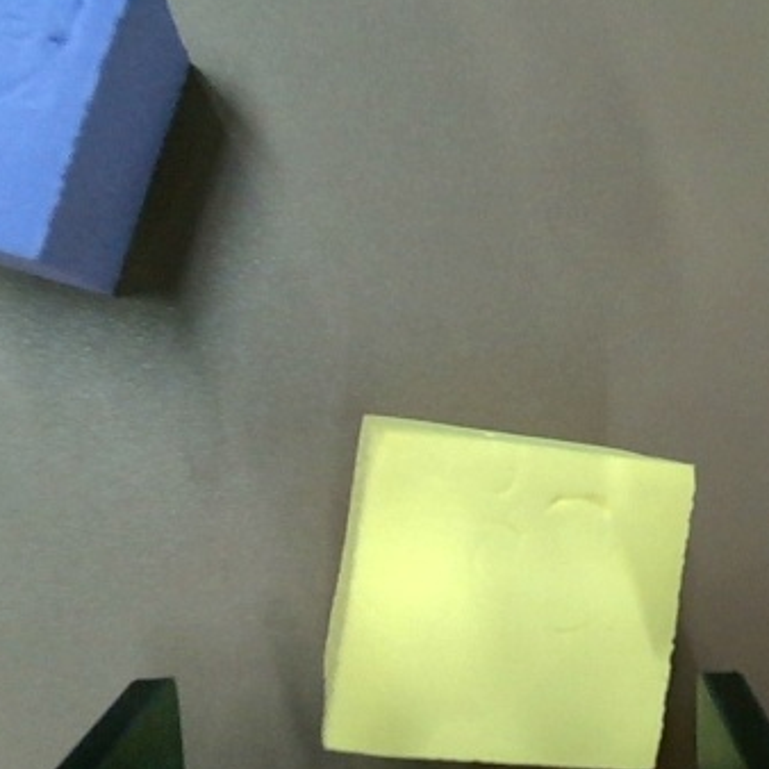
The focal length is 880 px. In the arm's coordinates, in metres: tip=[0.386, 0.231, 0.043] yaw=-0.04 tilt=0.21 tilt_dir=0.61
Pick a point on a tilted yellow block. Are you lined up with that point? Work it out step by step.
Tilted yellow block: pixel (508, 594)
Where the gripper would land: (440, 688)
Error right in the image ~ 0.013 m
Error up in the image ~ 0.018 m
Image right, in the arm's axes = (cos(yaw), sin(yaw)) = (cos(-0.04), sin(-0.04)) = (0.999, -0.040)
Image up, in the arm's axes = (-sin(yaw), cos(yaw)) = (0.040, 0.999)
Move = error right * image right + error up * image up = 0.013 * (0.999, -0.040) + 0.018 * (0.040, 0.999) = (0.014, 0.017) m
New position = tip + move = (0.386, 0.231) + (0.014, 0.017) = (0.400, 0.248) m
Length of the move = sqrt(0.014**2 + 0.017**2) = 0.022 m
Lined up (within 0.02 m)? 0.022 >= 0.02, so no
